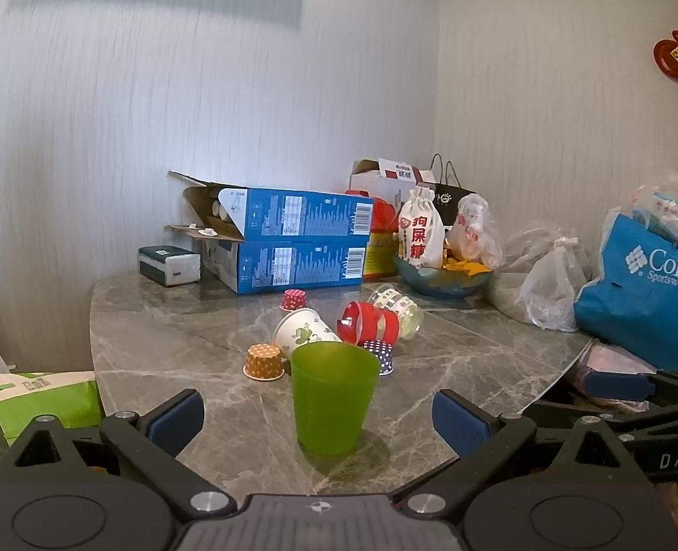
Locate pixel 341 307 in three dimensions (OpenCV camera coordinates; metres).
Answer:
(0.006, 0.061, 0.697)

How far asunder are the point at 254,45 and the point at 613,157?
1.028m

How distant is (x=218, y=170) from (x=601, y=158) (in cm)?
106.2

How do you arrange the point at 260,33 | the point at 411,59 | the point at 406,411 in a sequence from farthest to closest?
the point at 411,59 > the point at 260,33 > the point at 406,411

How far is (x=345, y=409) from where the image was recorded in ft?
0.916

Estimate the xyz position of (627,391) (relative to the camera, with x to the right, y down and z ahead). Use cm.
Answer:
(20.4, 7.4, 18.9)

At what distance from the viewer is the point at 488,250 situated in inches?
31.06

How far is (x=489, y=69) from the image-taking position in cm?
107.4

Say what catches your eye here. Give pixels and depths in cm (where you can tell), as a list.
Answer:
- blue Columbia bag [647, 295]
- marble table [170, 339]: 47.2 cm
- green plastic cup [333, 398]: 27.2 cm

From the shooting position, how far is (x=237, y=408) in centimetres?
34.4

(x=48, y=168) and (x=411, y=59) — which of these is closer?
(x=48, y=168)

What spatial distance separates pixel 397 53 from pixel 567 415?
1.274 meters

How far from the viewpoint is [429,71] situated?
3.955ft

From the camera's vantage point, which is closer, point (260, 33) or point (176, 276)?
point (176, 276)

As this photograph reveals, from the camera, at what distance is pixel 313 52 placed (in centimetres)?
92.1

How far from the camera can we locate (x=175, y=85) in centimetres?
72.8

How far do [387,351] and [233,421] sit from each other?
0.211 meters

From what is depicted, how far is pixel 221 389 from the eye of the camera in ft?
1.228
